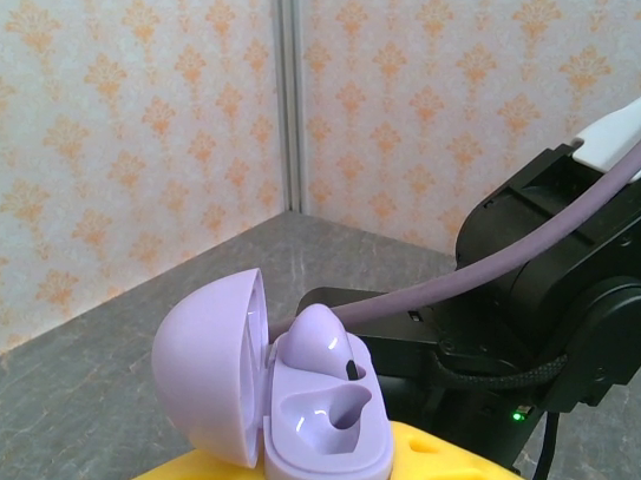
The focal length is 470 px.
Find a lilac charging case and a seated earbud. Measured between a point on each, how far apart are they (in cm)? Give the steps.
Lilac charging case: at (302, 396), depth ≈ 7.9 cm
Seated earbud: at (315, 344), depth ≈ 8.8 cm
Gap across the image ≈ 0.8 cm
Depth gap = 8.8 - 7.9 = 0.9 cm
Straight-line distance = sqrt(gap across the image^2 + depth gap^2) = sqrt(0.8^2 + 0.9^2) = 1.2 cm
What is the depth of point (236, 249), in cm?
79.2
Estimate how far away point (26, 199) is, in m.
0.565
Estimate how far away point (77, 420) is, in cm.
46.8
